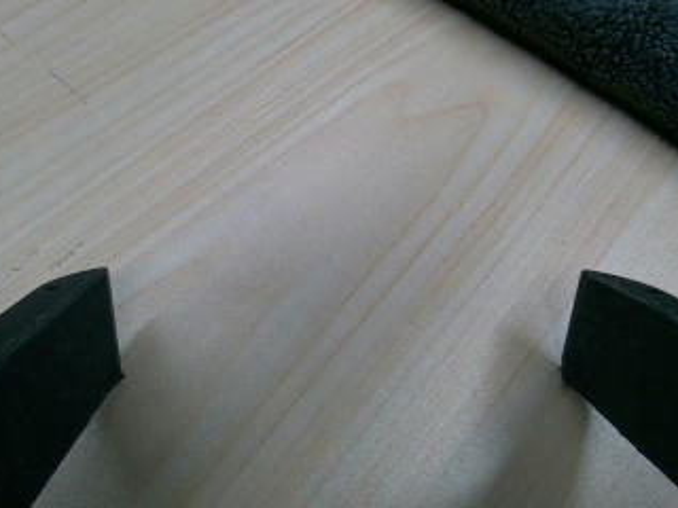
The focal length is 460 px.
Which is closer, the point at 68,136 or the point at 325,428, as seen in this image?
the point at 325,428

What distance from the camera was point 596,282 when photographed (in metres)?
0.08

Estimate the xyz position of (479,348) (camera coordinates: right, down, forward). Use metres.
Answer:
(0.030, 0.021, 0.103)

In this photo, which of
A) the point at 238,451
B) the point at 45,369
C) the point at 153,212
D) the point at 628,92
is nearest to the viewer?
the point at 45,369

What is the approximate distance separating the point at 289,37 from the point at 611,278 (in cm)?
11.3

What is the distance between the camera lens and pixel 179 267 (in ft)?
0.35

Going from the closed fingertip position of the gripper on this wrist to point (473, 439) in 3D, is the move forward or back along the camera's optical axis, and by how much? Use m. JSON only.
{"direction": "back", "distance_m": 0.019}

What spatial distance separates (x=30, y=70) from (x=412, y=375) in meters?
0.14

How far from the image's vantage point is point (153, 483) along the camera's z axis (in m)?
0.09

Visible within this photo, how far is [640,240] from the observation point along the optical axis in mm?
119

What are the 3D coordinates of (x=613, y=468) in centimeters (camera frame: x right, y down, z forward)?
(5.3, 4.2, 9.4)

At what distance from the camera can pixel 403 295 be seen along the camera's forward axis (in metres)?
0.11

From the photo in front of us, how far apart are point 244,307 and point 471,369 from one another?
51mm

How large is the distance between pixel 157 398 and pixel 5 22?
136mm

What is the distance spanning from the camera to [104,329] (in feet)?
0.25

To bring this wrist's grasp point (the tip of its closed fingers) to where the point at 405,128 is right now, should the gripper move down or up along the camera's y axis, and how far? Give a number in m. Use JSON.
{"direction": "up", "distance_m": 0.043}

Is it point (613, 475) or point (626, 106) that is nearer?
point (613, 475)

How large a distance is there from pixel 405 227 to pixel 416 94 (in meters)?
0.04

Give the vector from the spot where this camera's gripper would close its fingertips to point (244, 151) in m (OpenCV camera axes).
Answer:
(-0.025, -0.035, 0.008)

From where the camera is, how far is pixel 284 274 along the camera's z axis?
0.351 feet

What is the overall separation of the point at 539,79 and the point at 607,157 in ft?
0.10

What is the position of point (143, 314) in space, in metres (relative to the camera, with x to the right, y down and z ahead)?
(-0.044, 0.014, 0.100)

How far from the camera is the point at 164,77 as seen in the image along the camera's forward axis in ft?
0.43

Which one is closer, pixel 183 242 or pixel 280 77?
pixel 183 242

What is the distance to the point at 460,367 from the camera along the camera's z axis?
101 mm

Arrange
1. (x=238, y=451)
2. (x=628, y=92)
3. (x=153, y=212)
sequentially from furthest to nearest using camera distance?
1. (x=628, y=92)
2. (x=153, y=212)
3. (x=238, y=451)

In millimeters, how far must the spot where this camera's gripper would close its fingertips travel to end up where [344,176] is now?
29
